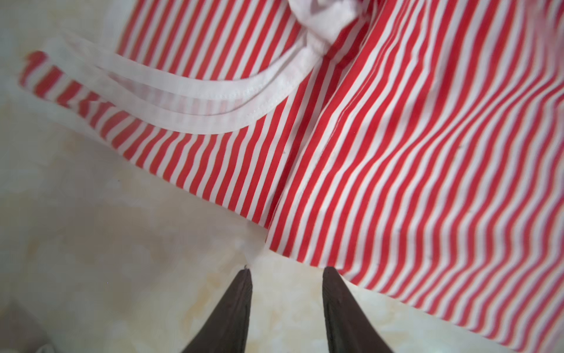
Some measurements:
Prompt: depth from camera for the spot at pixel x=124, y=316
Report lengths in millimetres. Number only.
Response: 154

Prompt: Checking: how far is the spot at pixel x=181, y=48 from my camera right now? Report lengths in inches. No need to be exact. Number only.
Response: 5

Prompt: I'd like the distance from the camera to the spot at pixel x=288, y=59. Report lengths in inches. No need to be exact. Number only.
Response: 5

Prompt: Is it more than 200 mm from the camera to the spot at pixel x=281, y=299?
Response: Nope.

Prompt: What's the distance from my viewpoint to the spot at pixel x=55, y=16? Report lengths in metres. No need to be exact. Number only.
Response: 0.14

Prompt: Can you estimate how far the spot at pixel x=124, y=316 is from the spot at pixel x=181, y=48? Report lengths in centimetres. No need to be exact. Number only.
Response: 19

